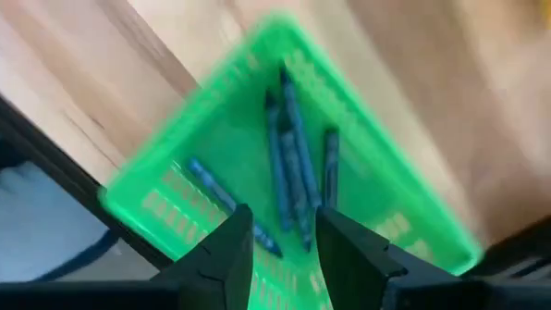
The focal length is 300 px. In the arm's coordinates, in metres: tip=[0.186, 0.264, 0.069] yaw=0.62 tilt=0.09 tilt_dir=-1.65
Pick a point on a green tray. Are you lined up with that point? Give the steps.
Green tray: at (144, 199)
Going straight down, the gripper lands at: (286, 143)
Offset right in the image ≈ -0.071 m
Offset up in the image ≈ -0.015 m
Image right, in the arm's axes = (cos(yaw), sin(yaw)) = (cos(0.62), sin(0.62)) = (0.814, 0.581)
Image up, in the arm's axes = (-sin(yaw), cos(yaw)) = (-0.581, 0.814)
Move = offset right × image right + offset up × image up = -0.071 × (0.814, 0.581) + (-0.015) × (-0.581, 0.814) = (-0.049, -0.053) m
New position = tip + move = (0.186, 0.264) + (-0.049, -0.053) = (0.137, 0.211) m
Distance to move = √((-0.049)² + (-0.053)²) = 0.072 m
Lined up (within 0.02 m)? 0.072 ≥ 0.02, so no
